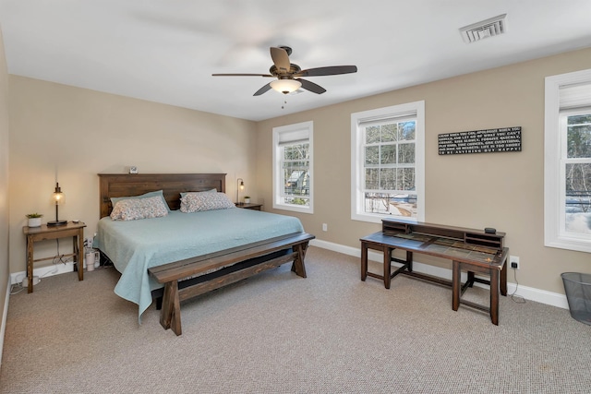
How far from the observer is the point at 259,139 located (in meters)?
5.84

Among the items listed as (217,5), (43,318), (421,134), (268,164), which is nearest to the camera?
(217,5)

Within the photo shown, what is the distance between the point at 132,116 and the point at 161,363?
3.61 meters

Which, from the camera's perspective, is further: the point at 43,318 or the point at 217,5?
the point at 43,318

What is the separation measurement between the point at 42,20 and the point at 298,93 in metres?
2.67

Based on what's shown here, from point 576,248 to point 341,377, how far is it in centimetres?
263

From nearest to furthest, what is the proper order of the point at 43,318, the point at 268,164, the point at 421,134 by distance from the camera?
1. the point at 43,318
2. the point at 421,134
3. the point at 268,164

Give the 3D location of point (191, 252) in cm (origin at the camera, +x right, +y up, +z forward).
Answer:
(-101, -54, 262)

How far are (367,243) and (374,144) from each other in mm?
1642

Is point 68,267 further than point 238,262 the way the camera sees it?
Yes

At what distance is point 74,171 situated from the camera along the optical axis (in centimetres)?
365

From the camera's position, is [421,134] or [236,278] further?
[421,134]

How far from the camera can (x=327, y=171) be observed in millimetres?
4609

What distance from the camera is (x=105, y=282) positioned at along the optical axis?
10.7 ft

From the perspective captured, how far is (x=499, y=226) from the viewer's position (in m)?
3.01

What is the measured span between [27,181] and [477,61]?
17.6 ft

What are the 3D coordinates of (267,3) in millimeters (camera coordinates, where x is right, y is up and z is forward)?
(-198, 1367, 1899)

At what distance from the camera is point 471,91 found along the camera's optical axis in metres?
3.12

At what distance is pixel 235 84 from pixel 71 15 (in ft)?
5.70

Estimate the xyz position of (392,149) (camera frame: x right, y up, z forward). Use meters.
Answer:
(1.42, 0.70, 3.94)

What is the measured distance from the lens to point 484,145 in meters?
3.04

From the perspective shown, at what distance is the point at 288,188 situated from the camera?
550 cm

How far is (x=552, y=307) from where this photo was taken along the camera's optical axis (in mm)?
2664
